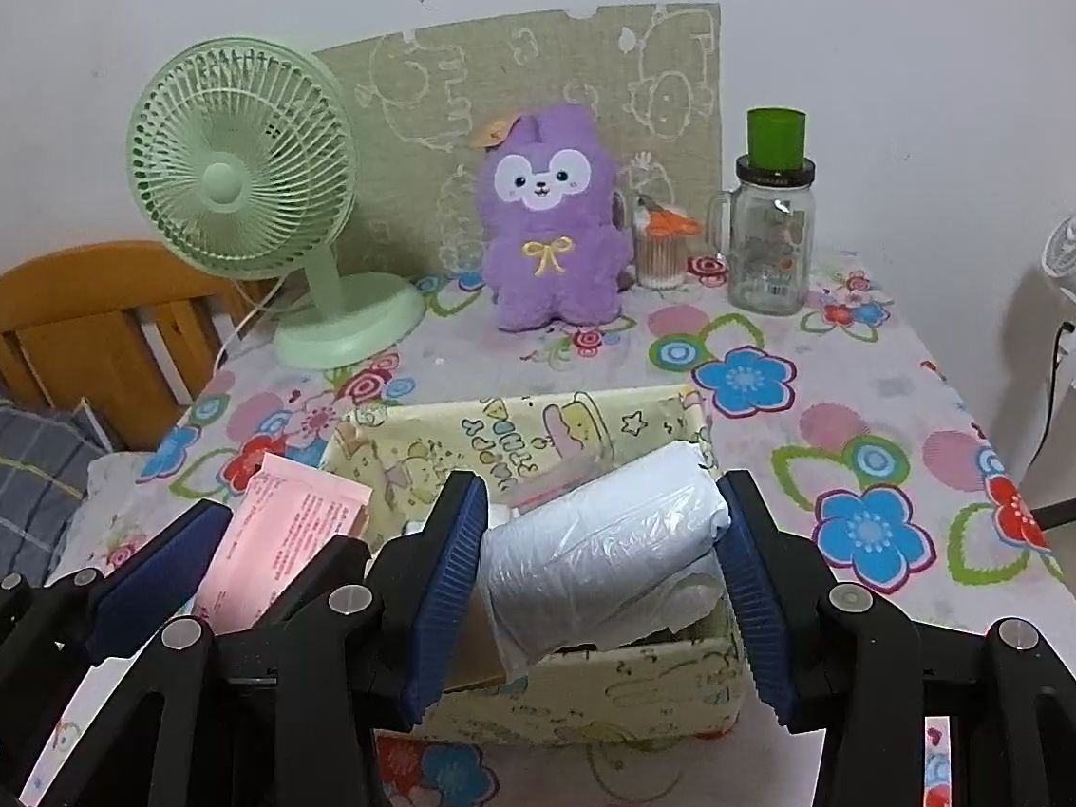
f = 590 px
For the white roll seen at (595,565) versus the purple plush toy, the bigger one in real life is the purple plush toy.
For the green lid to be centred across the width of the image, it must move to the left.
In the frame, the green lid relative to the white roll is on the right.
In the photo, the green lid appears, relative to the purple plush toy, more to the right.
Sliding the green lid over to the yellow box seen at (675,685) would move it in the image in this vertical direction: down.
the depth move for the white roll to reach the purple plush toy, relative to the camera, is farther
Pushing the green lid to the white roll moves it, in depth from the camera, closer
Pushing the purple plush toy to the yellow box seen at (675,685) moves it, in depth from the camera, closer
